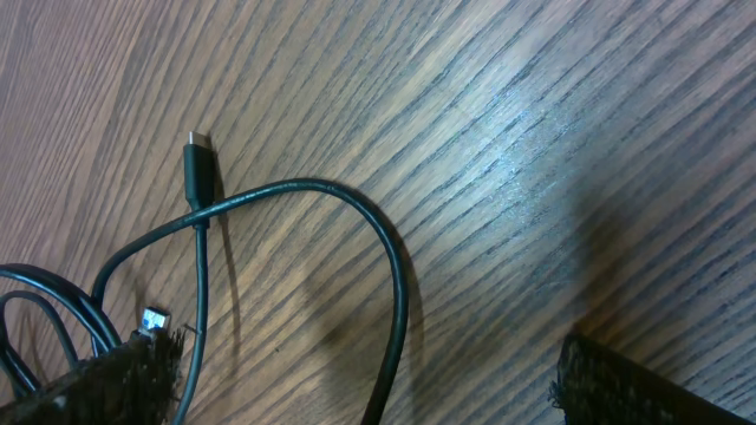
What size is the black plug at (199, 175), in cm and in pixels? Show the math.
Actual size ≈ 3.4 cm
Endpoints: (198, 132), (201, 209)
Size in pixels = √((201 - 198)² + (209 - 132)²) = 77 px
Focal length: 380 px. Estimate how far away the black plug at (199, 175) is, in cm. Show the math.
Depth = focal length × actual size / size in pixels = 380 × 3.4 / 77 = 16.8 cm
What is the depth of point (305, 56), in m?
0.142
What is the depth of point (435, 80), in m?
0.121
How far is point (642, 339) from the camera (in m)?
0.101
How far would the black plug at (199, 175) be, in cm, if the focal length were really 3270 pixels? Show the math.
Depth = focal length × actual size / size in pixels = 3270 × 3.4 / 77 = 144.4 cm
